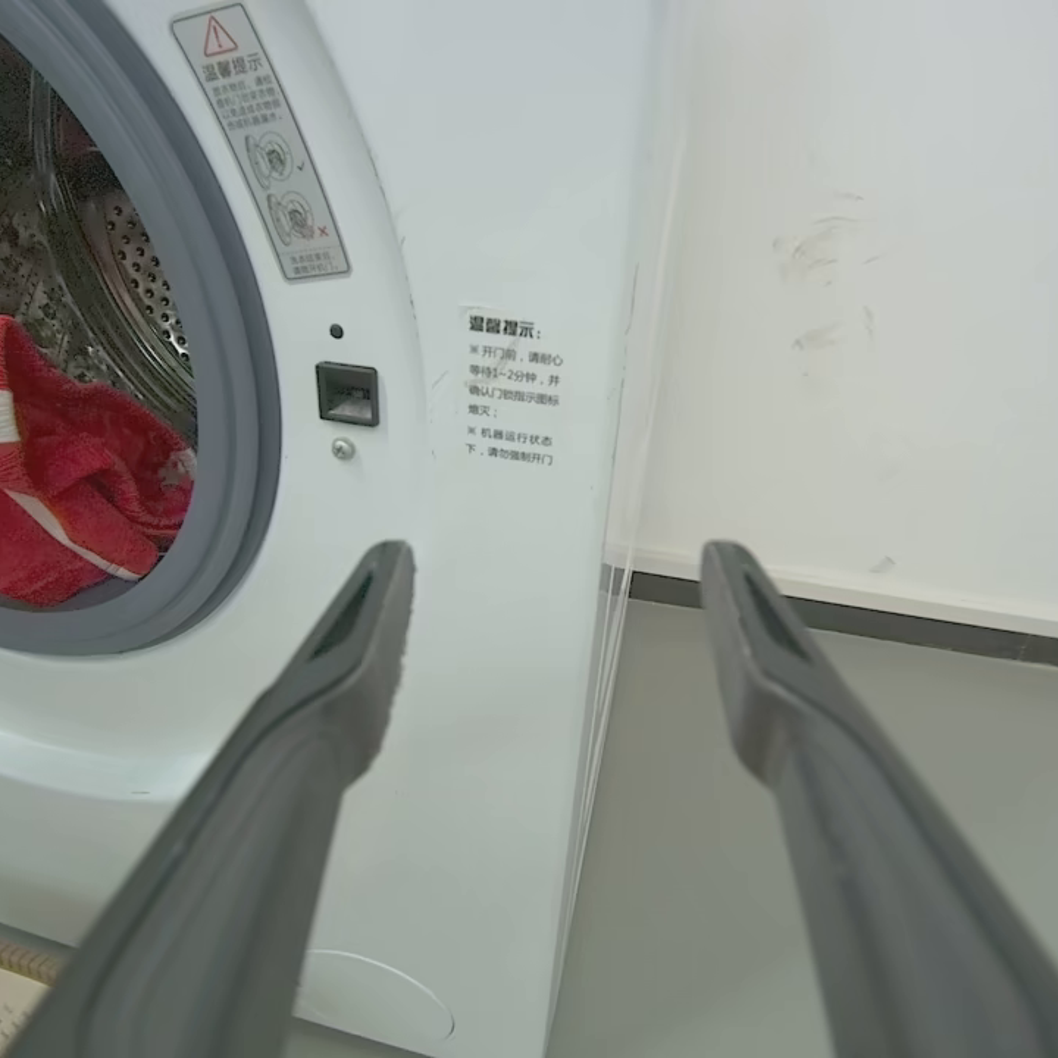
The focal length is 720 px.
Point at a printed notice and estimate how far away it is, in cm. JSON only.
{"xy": [513, 362], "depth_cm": 22.1}
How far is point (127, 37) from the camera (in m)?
0.218
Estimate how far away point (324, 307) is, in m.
0.247
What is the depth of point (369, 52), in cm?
18.8
